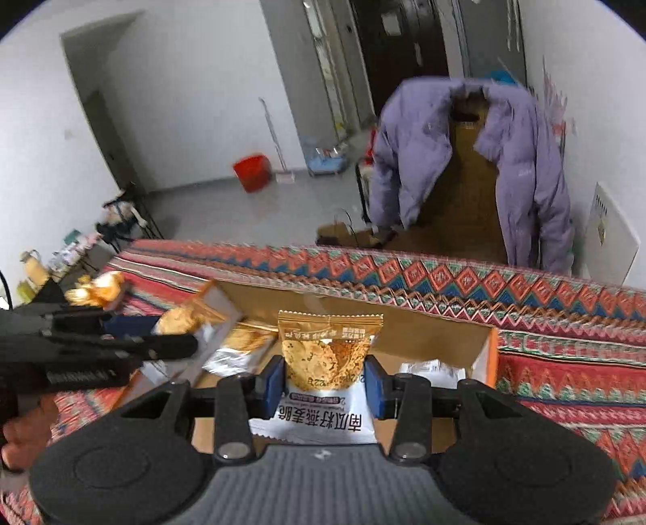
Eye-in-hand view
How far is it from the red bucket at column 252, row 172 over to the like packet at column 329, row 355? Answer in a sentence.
That's roughly 276.6 cm.
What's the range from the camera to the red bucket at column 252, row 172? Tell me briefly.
Looks like 257.5 cm.
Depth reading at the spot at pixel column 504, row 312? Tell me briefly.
30.8 cm.
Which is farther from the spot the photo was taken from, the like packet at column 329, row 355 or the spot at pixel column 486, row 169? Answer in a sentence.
The spot at pixel column 486, row 169 is the more distant one.
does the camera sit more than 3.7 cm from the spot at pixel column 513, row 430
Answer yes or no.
yes
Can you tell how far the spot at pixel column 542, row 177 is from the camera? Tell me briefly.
About 65.1 cm.
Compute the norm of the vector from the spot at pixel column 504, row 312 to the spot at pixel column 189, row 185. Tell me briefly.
Around 383.9 cm.
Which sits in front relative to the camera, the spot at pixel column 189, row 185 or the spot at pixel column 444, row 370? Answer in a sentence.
The spot at pixel column 444, row 370 is closer.
